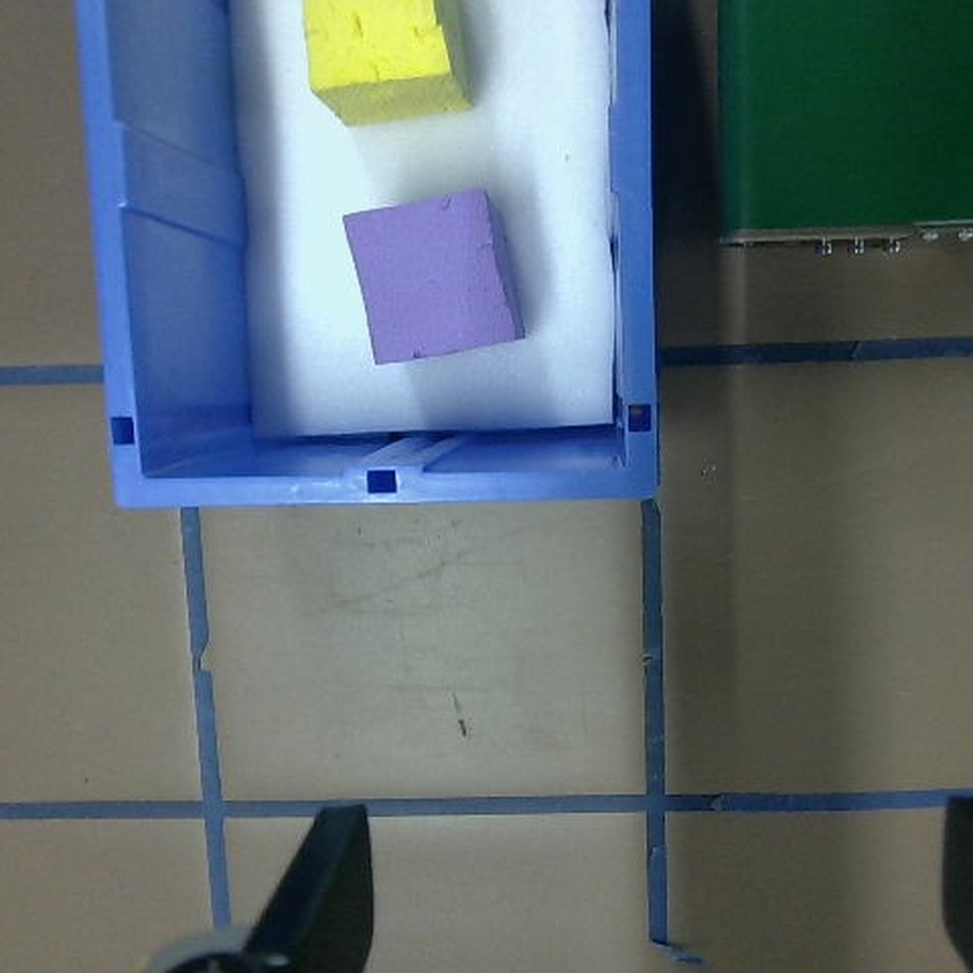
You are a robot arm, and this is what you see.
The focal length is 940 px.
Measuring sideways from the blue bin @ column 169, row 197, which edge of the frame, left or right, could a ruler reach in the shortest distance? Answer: left
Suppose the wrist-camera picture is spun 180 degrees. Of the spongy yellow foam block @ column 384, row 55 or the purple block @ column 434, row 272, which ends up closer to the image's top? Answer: the purple block
